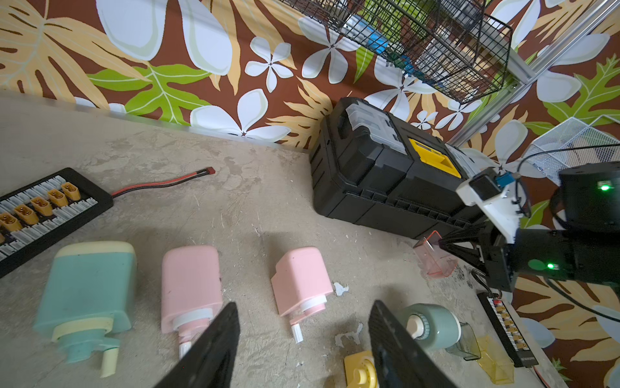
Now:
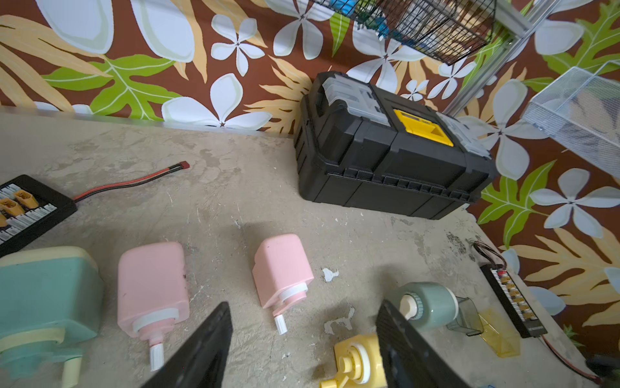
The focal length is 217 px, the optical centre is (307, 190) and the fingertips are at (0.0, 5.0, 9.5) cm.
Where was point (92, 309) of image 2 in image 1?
[132, 303]
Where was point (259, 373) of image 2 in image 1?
[276, 379]
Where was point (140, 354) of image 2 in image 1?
[168, 350]
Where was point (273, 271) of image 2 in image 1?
[297, 282]
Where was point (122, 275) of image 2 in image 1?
[167, 274]
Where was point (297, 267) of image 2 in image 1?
[318, 280]
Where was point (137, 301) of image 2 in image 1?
[180, 299]
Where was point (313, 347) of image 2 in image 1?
[324, 358]
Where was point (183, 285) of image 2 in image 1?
[219, 287]
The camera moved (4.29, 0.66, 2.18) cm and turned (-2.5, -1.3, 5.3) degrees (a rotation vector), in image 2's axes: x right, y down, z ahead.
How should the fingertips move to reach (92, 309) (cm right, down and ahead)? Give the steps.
Match in image 1: (132, 303)
Lens distortion: small
With the camera's turn undone = (132, 303) rotated by (2.5, 1.3, -5.3) degrees = (154, 304)
Shift in x = 154 - 92 = 62 px
Pixels from centre = 154 - 307 = -153 px
Depth = (focal length × move right - pixels from centre × move ahead) / shift = (217 × 4.29 - (-153) × 2.18) / 62 = (930.93 - (-333.54)) / 62 = 1264.47 / 62 = 20.4 cm
Right of the camera ≈ -20.3 cm
Down from the camera ≈ 10.6 cm
From the fingertips = (right, down, depth) - fingertips = (-20.3, 10.6, 20.4) - (0.0, 5.0, 9.5) = (-20.3, 5.6, 10.9) cm
Would the fingertips close on that exact spot? no
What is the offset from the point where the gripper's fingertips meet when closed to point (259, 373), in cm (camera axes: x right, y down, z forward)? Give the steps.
Match in image 1: (276, 379)
Lens distortion: small
With the camera's turn undone = (276, 379) rotated by (2.5, 1.3, -5.3) degrees = (298, 364)
Shift in x = 298 - 259 = 39 px
Pixels from centre = 298 - 307 = -9 px
Depth = (focal length × move right - pixels from centre × move ahead) / shift = (217 × 4.29 - (-9) × 2.18) / 39 = (930.93 - (-19.62)) / 39 = 950.55 / 39 = 24.4 cm
Right of the camera ≈ -5.4 cm
Down from the camera ≈ 19.3 cm
From the fingertips = (right, down, depth) - fingertips = (-5.4, 19.3, 24.4) - (0.0, 5.0, 9.5) = (-5.4, 14.3, 14.9) cm
Would the fingertips close on that exact spot? no
